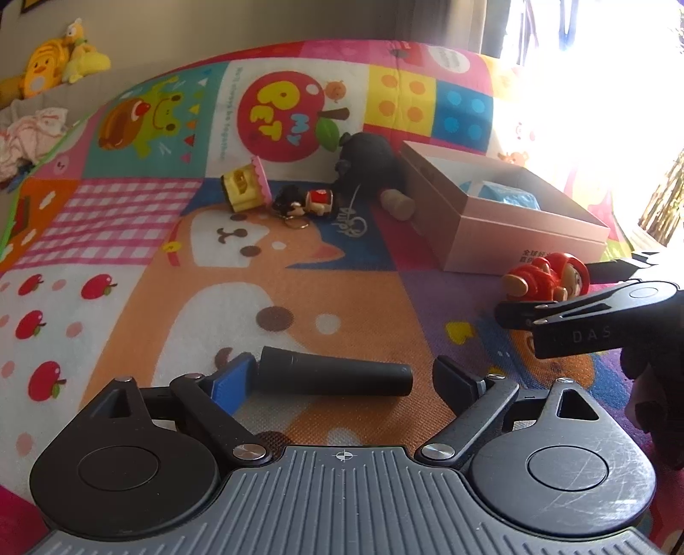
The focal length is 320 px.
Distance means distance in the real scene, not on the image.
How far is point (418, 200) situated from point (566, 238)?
15.5 cm

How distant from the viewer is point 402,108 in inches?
15.39

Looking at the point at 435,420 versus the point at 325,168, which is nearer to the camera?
the point at 435,420

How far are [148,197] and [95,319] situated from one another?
0.691ft

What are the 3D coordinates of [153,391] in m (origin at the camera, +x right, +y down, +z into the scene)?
(-0.063, 0.036, 0.089)

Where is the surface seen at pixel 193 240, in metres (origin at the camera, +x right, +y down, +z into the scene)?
(-0.130, -0.037, 0.257)

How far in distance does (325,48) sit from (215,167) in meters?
0.245

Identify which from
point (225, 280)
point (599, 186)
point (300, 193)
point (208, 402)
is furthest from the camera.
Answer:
point (599, 186)

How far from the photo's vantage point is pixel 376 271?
0.250 m

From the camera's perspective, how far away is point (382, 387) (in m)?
0.146

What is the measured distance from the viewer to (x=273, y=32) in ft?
2.974

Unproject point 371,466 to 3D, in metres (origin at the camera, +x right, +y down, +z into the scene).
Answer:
(0.006, 0.038, 0.058)

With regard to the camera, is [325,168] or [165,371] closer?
[165,371]

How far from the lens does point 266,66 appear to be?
0.360 metres

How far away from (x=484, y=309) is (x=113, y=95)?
3.943ft

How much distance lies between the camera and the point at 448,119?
1.327ft

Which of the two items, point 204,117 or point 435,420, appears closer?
point 435,420

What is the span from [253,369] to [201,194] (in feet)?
0.911

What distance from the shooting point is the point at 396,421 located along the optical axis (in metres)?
0.146

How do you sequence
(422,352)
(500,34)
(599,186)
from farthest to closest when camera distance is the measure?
(500,34), (599,186), (422,352)

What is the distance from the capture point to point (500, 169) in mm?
402

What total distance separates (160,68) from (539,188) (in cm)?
111.2

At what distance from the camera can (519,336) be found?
0.207 m
